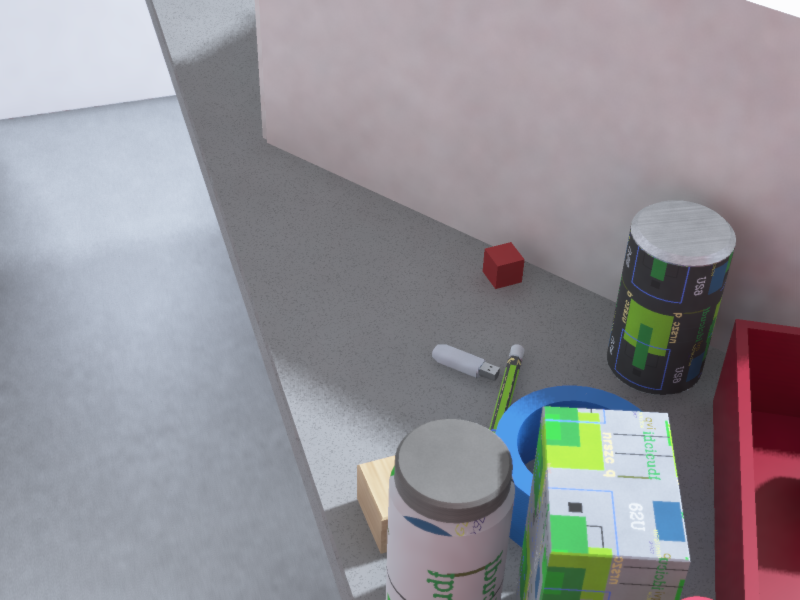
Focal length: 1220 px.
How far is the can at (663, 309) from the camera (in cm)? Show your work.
Physical size ≈ 13.2 cm
Endpoints: (643, 392), (691, 202)
Apparent size = sqrt((691 - 643)^2 + (392 - 202)^2) = 196 px
Depth = focal length * physical size / apparent size = 1220 * 13.2 / 196 = 82.2 cm
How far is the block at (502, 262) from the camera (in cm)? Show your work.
Physical size ≈ 3.1 cm
Endpoints: (498, 245), (508, 285)
Apparent size = sqrt((508 - 498)^2 + (285 - 245)^2) = 41 px
Depth = focal length * physical size / apparent size = 1220 * 3.1 / 41 = 92.2 cm
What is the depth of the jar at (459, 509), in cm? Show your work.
Physical size ≈ 6.2 cm
Endpoints: (388, 508), (512, 511)
Apparent size = sqrt((512 - 388)^2 + (511 - 508)^2) = 124 px
Depth = focal length * physical size / apparent size = 1220 * 6.2 / 124 = 61.0 cm
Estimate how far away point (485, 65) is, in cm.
85.7
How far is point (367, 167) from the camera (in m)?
0.989
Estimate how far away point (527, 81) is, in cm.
84.2
